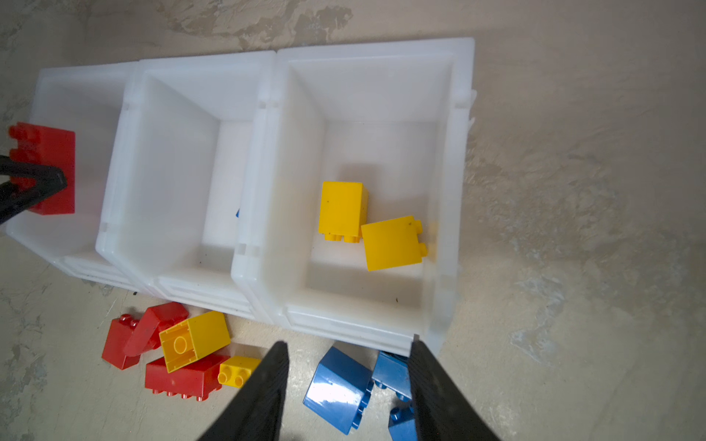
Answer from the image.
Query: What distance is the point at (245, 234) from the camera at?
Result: Somewhere near 15.8 centimetres.
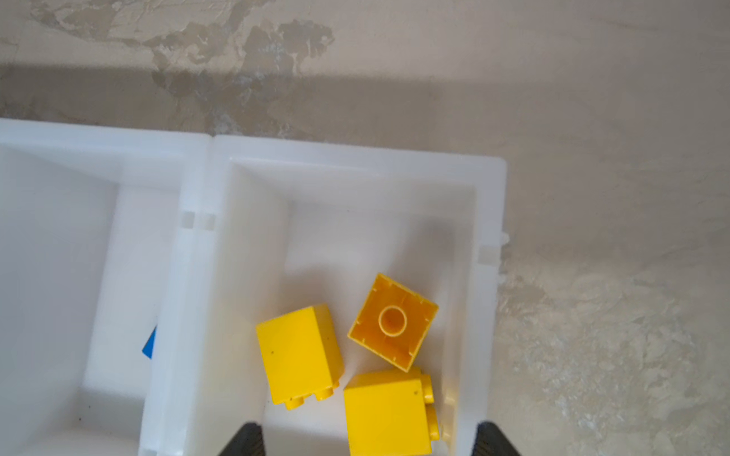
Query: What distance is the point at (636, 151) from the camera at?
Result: Somewhere near 21.0 centimetres.
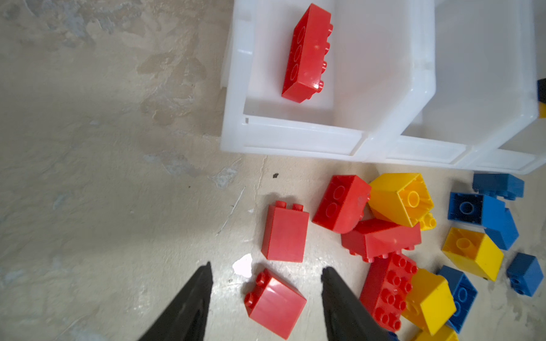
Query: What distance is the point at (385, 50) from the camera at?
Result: Somewhere near 14.7 centimetres.
